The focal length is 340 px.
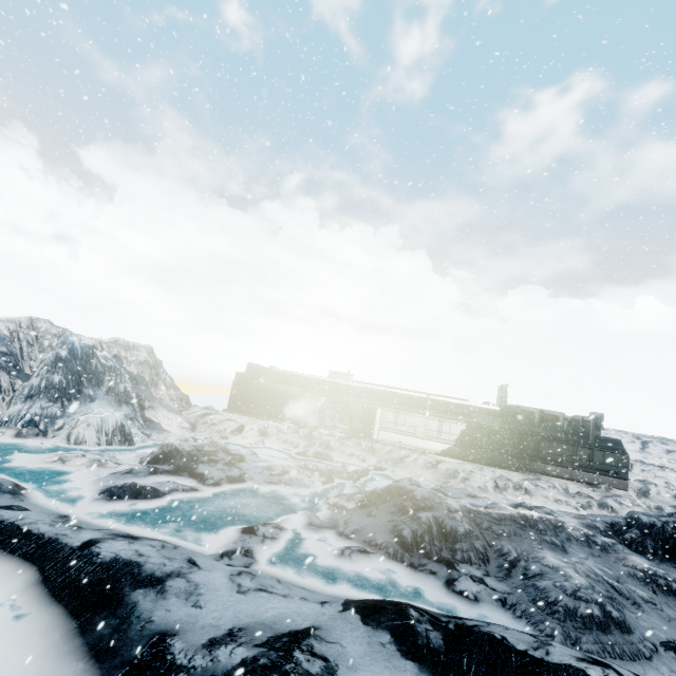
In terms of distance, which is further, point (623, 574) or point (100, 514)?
point (623, 574)

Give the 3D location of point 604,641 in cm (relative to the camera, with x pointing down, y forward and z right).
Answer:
(709, 789, 623)

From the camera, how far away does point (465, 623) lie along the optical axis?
6848 mm

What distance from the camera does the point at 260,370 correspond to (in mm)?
34750

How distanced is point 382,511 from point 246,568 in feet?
19.6

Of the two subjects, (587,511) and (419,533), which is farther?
(587,511)

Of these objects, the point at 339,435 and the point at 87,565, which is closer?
the point at 87,565

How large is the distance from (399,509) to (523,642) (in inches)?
270

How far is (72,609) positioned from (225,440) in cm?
1733

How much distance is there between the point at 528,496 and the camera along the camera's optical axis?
21.1m

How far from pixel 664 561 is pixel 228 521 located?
16.4 m

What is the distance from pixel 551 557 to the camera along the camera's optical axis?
35.4 feet

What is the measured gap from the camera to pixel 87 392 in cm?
2064

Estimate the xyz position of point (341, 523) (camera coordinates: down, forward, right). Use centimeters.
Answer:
(671, 1223, 13)

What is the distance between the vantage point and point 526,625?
27.4ft

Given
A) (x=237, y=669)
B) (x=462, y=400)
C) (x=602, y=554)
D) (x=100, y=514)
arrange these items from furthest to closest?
(x=462, y=400)
(x=602, y=554)
(x=100, y=514)
(x=237, y=669)

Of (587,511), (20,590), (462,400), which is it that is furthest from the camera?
(462,400)

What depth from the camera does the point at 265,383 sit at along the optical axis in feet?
105

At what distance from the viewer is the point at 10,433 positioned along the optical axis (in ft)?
52.4

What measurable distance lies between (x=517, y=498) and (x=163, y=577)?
20.9m

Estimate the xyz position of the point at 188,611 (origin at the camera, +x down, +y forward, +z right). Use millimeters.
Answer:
(5175, 6406, -2833)

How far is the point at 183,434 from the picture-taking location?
22891 millimetres

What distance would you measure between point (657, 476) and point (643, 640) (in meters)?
30.4
